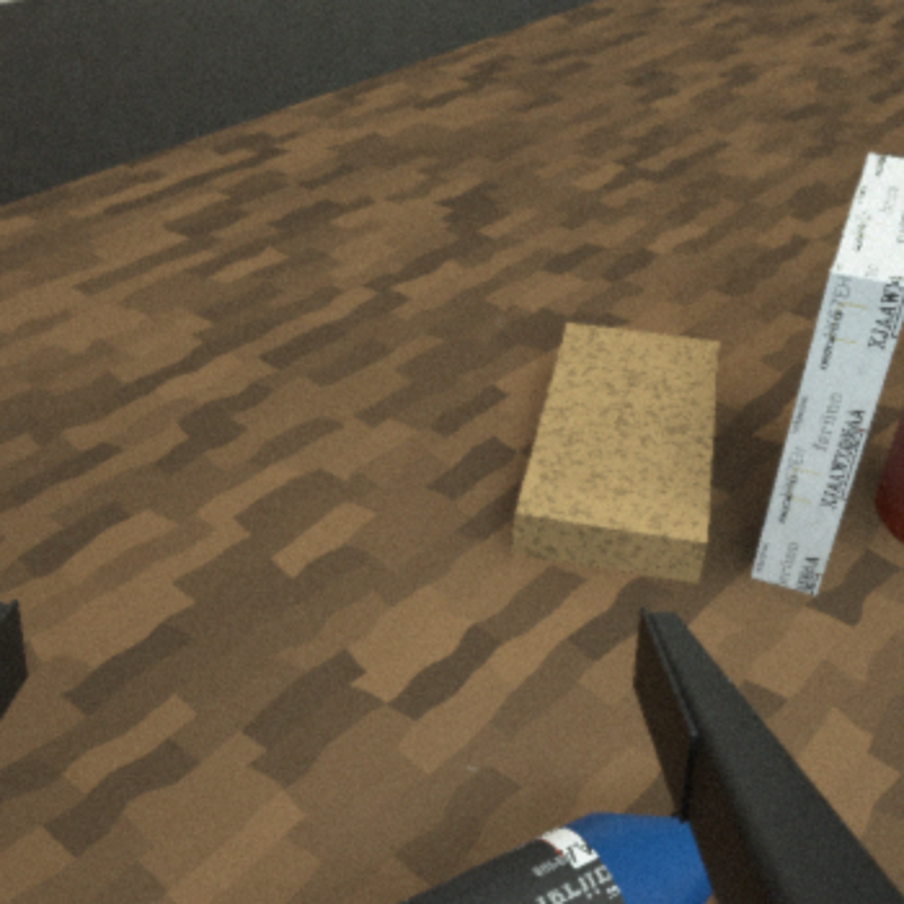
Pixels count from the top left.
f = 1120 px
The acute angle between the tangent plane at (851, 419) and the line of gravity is 0°.
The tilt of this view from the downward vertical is 54°.
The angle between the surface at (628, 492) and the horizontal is 0°.
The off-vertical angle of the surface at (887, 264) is 90°.
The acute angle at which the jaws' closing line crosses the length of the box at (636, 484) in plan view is 77°.
